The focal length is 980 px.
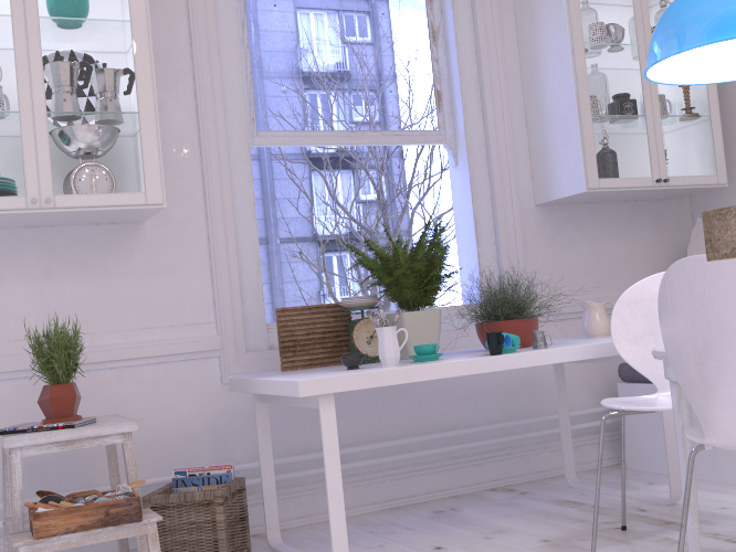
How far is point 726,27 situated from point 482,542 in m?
1.80

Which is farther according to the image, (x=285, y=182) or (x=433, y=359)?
(x=285, y=182)

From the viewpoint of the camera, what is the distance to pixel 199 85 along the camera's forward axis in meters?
3.90

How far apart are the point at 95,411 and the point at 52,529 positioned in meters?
0.87

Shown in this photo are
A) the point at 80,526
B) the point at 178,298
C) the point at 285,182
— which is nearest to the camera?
the point at 80,526

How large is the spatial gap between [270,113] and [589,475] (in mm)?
2106

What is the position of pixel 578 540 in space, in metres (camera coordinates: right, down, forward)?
(0.68, 0.86, 3.15)

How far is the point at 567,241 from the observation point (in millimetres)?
4582

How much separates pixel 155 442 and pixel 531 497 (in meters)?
1.50

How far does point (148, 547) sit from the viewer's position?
2.95 metres

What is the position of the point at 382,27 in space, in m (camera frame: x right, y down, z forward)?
(0.07, -1.13, 4.44)

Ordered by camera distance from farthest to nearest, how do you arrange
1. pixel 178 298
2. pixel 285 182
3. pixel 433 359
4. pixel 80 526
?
pixel 285 182, pixel 178 298, pixel 433 359, pixel 80 526

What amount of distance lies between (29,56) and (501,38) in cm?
215

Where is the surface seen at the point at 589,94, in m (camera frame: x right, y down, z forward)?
(0.96, -0.79, 4.21)

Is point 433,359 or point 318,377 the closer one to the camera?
point 318,377

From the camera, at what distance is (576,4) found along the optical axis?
422 centimetres

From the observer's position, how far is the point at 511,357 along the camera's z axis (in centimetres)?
322

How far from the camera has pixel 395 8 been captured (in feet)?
14.7

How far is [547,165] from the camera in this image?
4409mm

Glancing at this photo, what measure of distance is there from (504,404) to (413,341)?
38.5 inches

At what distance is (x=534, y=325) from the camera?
11.8ft

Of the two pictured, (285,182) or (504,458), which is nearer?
(504,458)

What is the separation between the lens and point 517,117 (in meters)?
4.52
